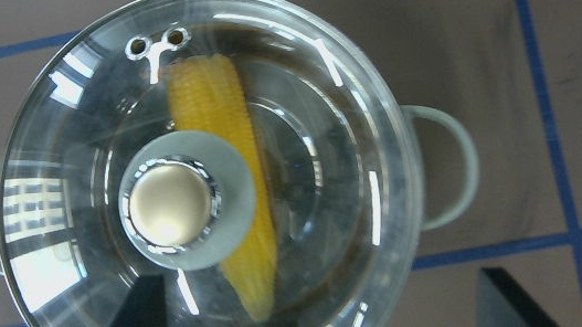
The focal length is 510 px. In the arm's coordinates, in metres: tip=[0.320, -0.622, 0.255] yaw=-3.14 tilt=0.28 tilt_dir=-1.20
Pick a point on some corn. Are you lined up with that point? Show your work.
Corn: pixel (205, 95)
Going straight down, the gripper lands at: (327, 226)
Offset right in the picture ≈ -0.074 m
Offset up in the picture ≈ 0.085 m
Picture right, in the arm's axes = (cos(yaw), sin(yaw)) = (cos(-3.14), sin(-3.14)) = (-1.000, -0.002)
Picture up, in the arm's axes = (-sin(yaw), cos(yaw)) = (0.002, -1.000)
Move = offset right × picture right + offset up × picture up = -0.074 × (-1.000, -0.002) + 0.085 × (0.002, -1.000) = (0.074, -0.085) m
Target = tip + move = (0.320, -0.622) + (0.074, -0.085) = (0.394, -0.707) m
Length of the move = √(0.074² + (-0.085)²) = 0.113 m
Lined up (within 0.02 m)? 0.113 ≥ 0.02, so no
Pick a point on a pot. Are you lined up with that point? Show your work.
Pot: pixel (211, 143)
Going straight down, the gripper lands at: (327, 226)
Offset right in the picture ≈ -0.055 m
Offset up in the picture ≈ 0.050 m
Picture right, in the arm's axes = (cos(yaw), sin(yaw)) = (cos(-3.14), sin(-3.14)) = (-1.000, -0.002)
Picture up, in the arm's axes = (-sin(yaw), cos(yaw)) = (0.002, -1.000)
Move = offset right × picture right + offset up × picture up = -0.055 × (-1.000, -0.002) + 0.050 × (0.002, -1.000) = (0.055, -0.050) m
Target = tip + move = (0.320, -0.622) + (0.055, -0.050) = (0.375, -0.672) m
Length of the move = √(0.055² + (-0.050)²) = 0.074 m
Lined up (within 0.02 m)? 0.074 ≥ 0.02, so no
